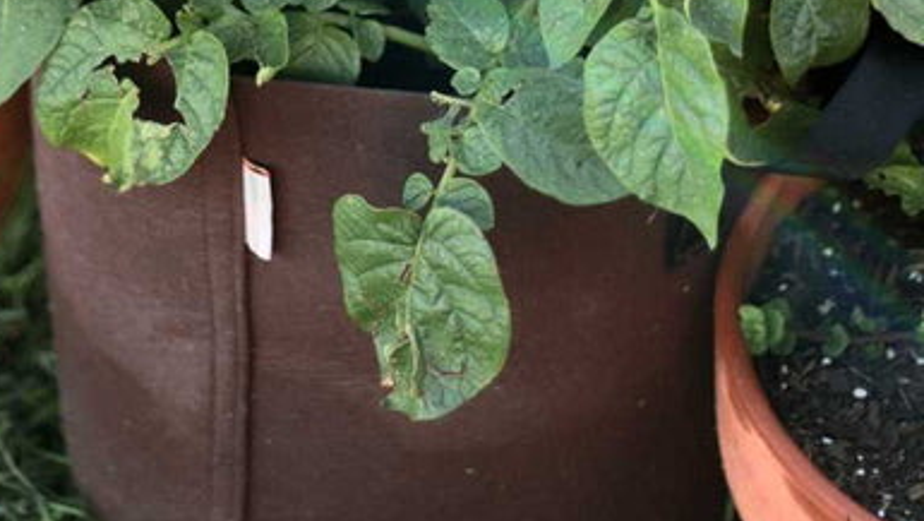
the large green leaf at (661, 114) width estimate: 0.06 meters
the white label tag at (258, 210) tip-to-tip length: 0.04 meters
the large green leaf at (661, 114) major axis length: 0.10 meters
point-to-point distance the large green leaf at (661, 114)–the white label tag at (258, 210): 0.26 meters
closer one (the white label tag at (258, 210), the large green leaf at (661, 114)): The large green leaf
